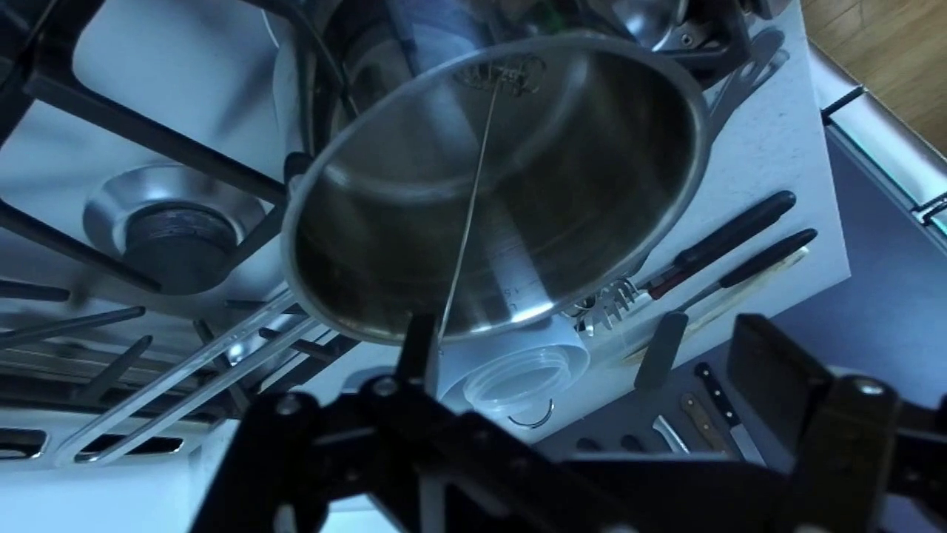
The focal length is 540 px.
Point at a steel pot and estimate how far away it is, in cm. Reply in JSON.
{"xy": [614, 147], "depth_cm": 27.1}
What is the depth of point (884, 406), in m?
0.108
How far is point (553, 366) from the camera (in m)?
0.536
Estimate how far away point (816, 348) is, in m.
0.859
